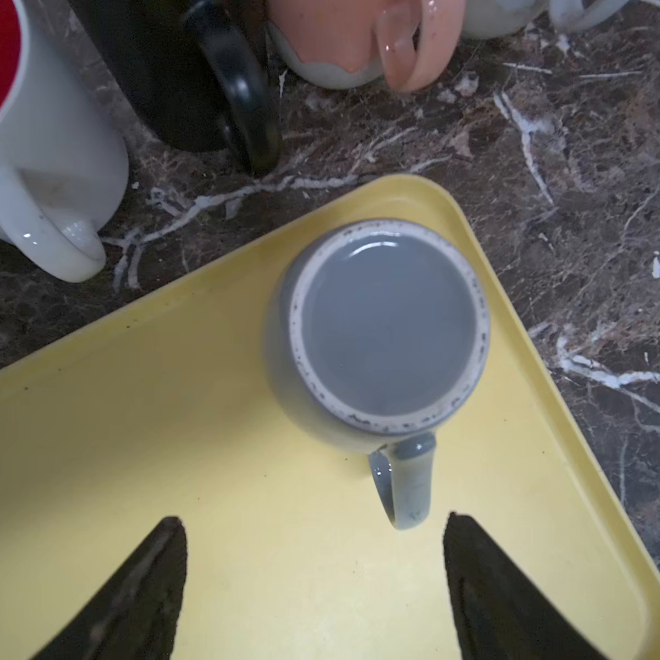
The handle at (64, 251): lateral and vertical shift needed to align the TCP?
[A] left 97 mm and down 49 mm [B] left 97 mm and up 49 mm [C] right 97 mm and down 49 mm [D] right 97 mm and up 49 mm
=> B
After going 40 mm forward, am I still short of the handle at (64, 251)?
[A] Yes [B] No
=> A
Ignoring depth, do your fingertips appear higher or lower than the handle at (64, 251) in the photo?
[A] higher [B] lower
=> B
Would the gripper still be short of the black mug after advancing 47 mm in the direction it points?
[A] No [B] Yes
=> B
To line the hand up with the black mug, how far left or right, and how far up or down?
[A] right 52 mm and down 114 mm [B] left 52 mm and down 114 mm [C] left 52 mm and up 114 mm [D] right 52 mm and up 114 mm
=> C
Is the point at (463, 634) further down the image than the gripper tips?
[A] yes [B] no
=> A
